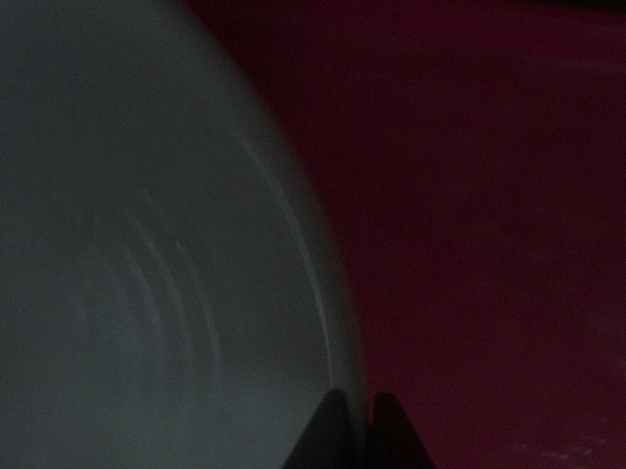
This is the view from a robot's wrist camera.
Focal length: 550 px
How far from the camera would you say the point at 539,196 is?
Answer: 211mm from the camera.
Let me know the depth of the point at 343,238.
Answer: That's 243mm.
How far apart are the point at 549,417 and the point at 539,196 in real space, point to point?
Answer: Straight line: 94mm.
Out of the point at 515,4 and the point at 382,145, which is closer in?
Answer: The point at 515,4.
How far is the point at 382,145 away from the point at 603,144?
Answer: I get 87mm.
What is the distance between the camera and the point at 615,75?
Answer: Around 193mm.
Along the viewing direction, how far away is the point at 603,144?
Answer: It's 200mm away.
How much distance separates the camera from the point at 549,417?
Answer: 225mm or so.
